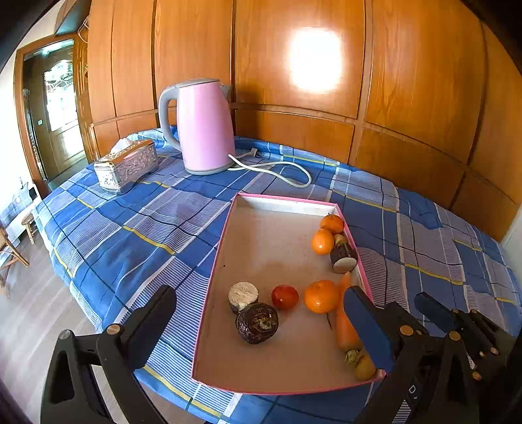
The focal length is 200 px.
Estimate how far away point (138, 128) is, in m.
0.755
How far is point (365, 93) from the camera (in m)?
0.386
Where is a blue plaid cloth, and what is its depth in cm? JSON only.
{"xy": [113, 248], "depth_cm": 28.0}
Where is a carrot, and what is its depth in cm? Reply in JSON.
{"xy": [346, 337], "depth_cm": 16.8}
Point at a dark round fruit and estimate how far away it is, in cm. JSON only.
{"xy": [256, 321], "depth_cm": 17.6}
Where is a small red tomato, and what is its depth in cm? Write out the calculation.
Location: (285, 296)
Opposite edges: (285, 284), (285, 309)
Size in the image = 309 - 284 = 25 px
Actual size ≈ 2.8 cm
Distance = focal length × actual size / size in the image = 200 × 2.8 / 25 = 22.4 cm
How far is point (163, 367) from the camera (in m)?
0.159
